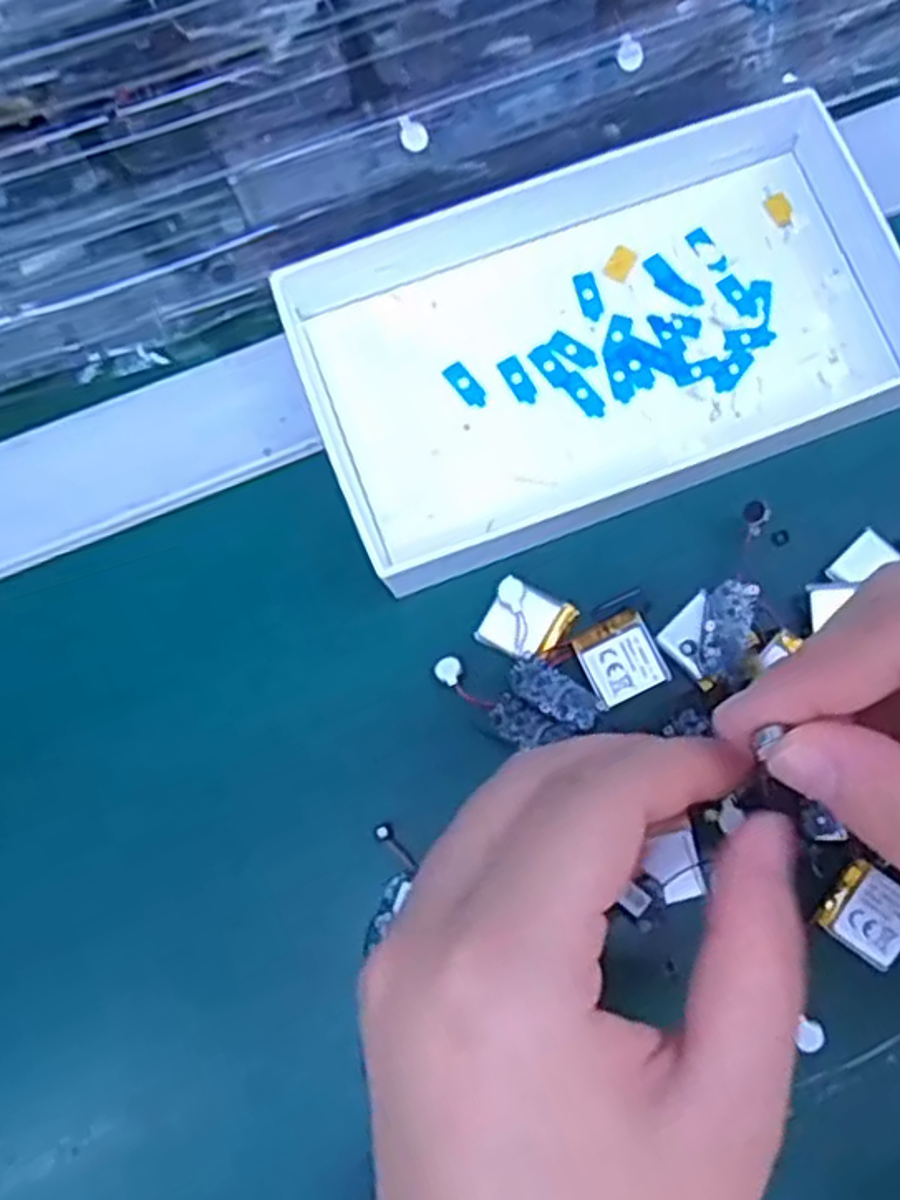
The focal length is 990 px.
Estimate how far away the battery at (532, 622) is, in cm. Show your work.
Opposite edges: (492, 600), (564, 636)
True span ≈ 2.3 cm
Span in pixels = √((564 − 492)² + (636 − 600)²) = 80 px
Depth = focal length × true span / span in pixels = 990 × 2.3 / 80 = 28.5 cm
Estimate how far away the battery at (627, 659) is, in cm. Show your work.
Opposite edges: (599, 621), (637, 696)
True span ≈ 2.4 cm
Span in pixels = √((637 − 599)² + (696 − 621)²) = 84 px
Depth = focal length × true span / span in pixels = 990 × 2.4 / 84 = 28.3 cm
